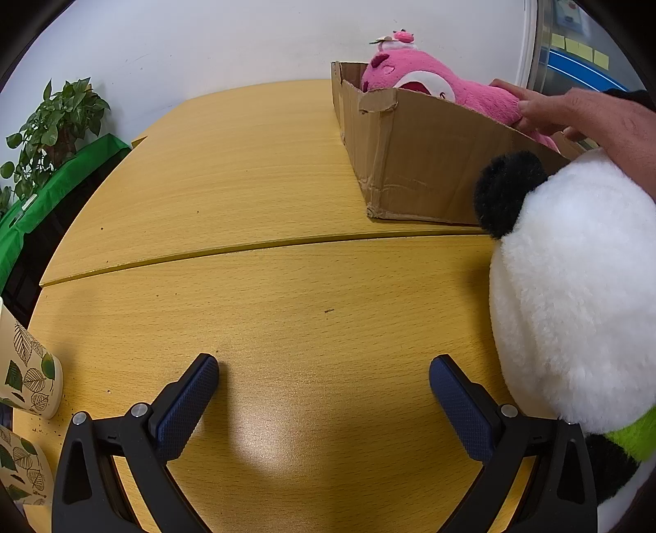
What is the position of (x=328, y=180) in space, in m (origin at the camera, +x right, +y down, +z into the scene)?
(0.004, -0.087, 0.202)

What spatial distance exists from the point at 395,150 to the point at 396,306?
0.087m

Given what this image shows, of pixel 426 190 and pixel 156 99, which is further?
pixel 156 99

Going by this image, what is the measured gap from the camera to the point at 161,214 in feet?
0.596

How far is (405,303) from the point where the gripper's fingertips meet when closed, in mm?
50

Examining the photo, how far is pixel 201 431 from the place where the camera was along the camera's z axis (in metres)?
0.090

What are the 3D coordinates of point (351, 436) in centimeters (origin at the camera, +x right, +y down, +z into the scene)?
(1.2, 6.5, 9.2)

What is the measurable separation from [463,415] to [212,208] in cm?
20.7

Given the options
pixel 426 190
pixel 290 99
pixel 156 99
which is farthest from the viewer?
pixel 156 99

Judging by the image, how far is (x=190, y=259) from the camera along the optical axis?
0.151 metres

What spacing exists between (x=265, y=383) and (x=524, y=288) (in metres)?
0.111

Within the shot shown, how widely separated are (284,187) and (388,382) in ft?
0.540

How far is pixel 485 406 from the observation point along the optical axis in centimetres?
6.5

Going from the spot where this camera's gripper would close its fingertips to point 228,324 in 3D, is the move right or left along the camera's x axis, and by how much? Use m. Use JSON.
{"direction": "left", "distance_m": 0.050}

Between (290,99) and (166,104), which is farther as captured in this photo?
(166,104)

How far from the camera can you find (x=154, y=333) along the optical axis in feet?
0.387

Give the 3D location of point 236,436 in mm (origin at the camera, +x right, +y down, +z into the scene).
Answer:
(-38, 67, 91)

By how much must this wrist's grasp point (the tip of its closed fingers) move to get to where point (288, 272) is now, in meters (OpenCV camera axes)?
(-0.020, -0.041, 0.013)

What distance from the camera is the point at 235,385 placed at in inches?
4.13

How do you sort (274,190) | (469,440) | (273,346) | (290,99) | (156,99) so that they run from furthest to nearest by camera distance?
(156,99)
(290,99)
(274,190)
(273,346)
(469,440)

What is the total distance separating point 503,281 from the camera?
0.078m

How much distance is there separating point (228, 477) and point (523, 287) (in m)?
0.135

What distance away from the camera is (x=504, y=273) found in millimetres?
76

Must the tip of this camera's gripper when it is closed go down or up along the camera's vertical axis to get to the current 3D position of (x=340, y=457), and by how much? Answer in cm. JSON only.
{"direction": "down", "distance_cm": 3.8}

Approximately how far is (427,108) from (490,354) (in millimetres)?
136

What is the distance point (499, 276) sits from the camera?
0.081 metres
